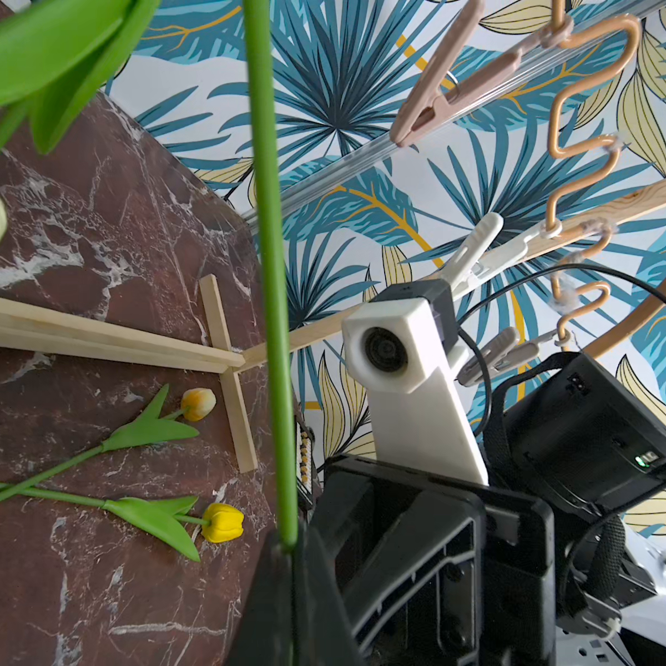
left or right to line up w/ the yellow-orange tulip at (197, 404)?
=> left
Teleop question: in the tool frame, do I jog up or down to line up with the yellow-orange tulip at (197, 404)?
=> down
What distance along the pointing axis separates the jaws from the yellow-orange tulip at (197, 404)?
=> 0.281 m
